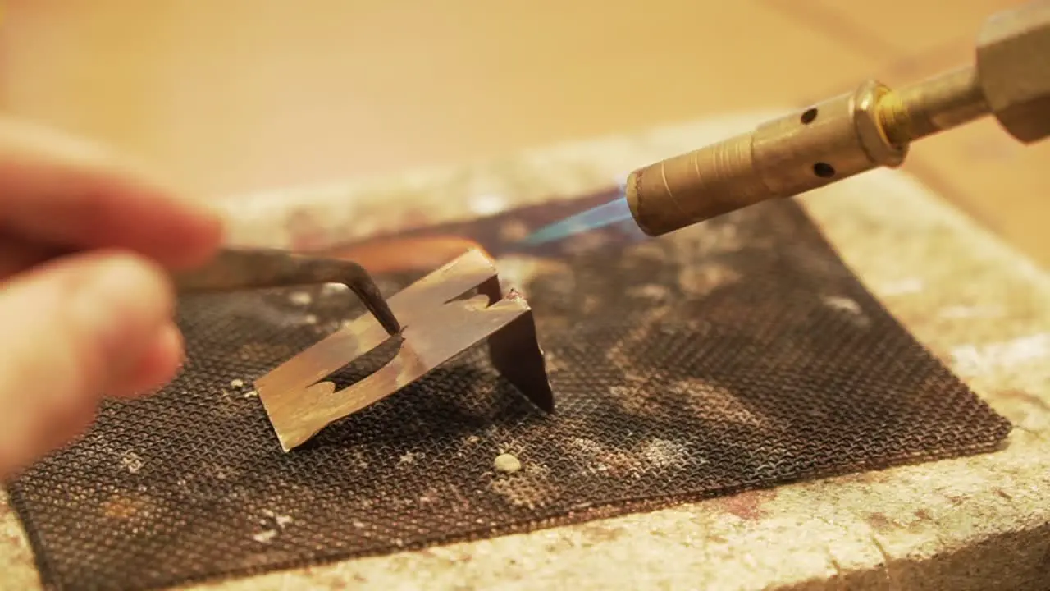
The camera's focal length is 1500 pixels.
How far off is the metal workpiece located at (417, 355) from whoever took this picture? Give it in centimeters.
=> 24.1 cm
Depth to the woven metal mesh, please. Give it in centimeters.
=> 23.5 cm
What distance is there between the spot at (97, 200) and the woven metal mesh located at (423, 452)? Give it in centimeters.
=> 6.8 cm
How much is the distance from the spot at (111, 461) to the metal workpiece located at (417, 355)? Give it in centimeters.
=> 5.0 cm
